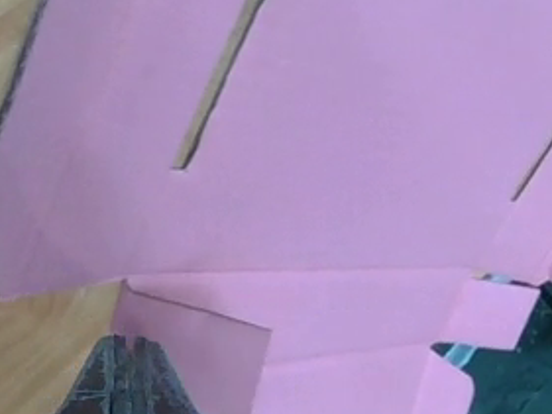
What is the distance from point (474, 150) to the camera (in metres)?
0.20

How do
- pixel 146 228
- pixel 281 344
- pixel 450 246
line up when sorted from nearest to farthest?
pixel 146 228 → pixel 281 344 → pixel 450 246

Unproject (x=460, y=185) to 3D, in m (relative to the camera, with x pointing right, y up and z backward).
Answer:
(0.040, 0.004, -0.199)

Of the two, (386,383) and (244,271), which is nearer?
(244,271)

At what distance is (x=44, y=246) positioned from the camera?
12.4cm

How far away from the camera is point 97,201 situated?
0.13m

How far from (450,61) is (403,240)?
4.3 centimetres

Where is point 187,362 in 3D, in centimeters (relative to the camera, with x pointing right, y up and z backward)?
(-1.7, -2.9, -15.7)

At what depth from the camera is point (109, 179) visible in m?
0.13

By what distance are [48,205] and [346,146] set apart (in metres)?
0.06

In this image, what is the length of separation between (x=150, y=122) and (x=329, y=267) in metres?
0.07

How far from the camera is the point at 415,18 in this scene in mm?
159

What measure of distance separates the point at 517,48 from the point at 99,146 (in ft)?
0.33

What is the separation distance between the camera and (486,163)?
0.20 metres

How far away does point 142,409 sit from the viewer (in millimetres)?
106

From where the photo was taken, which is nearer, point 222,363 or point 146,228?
point 146,228

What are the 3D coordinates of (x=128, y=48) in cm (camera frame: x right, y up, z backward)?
(-2.1, 2.2, -11.7)

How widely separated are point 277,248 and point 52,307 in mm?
247

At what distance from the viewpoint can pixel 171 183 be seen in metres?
0.14

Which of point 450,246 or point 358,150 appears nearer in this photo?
point 358,150

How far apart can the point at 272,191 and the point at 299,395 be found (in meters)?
0.07

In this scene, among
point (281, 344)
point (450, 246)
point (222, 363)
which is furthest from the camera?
point (450, 246)

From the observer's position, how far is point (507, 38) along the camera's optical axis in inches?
7.11
